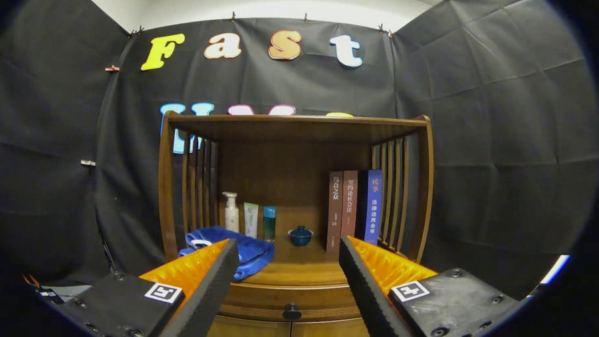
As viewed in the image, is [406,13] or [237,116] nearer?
[237,116]

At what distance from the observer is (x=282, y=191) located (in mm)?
714

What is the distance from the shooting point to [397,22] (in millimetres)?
1244

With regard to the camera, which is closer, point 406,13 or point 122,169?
point 122,169

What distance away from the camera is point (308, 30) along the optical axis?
1123mm

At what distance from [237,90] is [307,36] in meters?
0.607

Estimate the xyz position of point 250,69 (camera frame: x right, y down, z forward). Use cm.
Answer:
(-26.5, -61.2, 104.4)

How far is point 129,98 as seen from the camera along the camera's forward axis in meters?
0.939

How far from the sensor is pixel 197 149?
525 mm

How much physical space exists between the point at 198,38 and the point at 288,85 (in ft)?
2.362

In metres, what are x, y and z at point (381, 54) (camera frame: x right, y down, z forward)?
(0.545, -0.823, 1.149)

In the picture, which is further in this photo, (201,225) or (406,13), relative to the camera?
(406,13)

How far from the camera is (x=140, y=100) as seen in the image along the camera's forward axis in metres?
0.951

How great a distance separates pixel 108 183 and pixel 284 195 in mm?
1065

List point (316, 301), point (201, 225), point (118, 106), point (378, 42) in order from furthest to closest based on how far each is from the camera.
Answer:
point (378, 42) → point (118, 106) → point (201, 225) → point (316, 301)

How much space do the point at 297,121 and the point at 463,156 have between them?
2.611 feet

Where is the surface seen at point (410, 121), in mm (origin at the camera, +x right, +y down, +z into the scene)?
(225, -102, 389)

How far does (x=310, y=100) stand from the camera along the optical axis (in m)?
1.067

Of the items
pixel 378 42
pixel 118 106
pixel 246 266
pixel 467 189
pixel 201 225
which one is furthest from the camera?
pixel 378 42

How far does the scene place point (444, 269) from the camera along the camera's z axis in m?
0.753

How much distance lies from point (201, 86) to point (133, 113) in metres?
0.454

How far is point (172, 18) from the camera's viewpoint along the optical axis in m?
1.039

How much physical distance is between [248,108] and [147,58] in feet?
2.767
